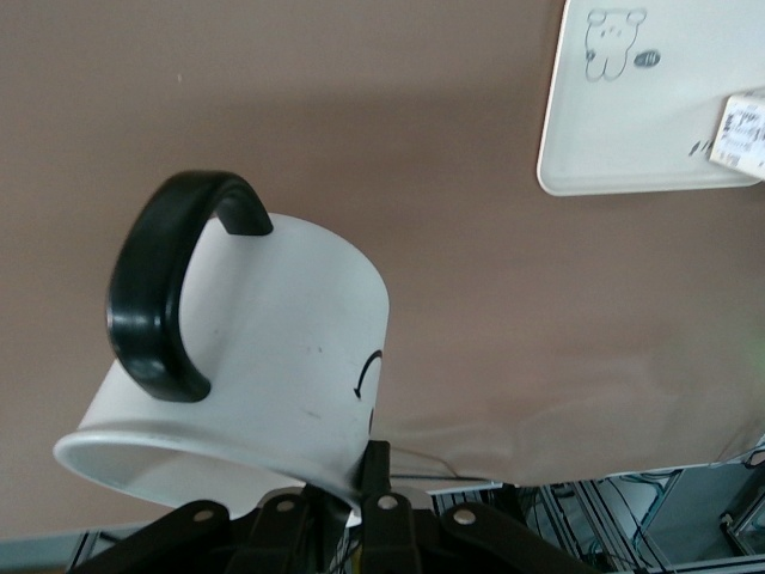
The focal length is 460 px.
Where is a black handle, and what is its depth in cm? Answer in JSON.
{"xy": [155, 287], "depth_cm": 9.2}
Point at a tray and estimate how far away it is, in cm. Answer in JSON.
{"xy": [622, 144], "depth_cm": 51.4}
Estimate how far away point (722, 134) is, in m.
0.508
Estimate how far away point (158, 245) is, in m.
0.096
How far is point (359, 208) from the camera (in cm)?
52.0
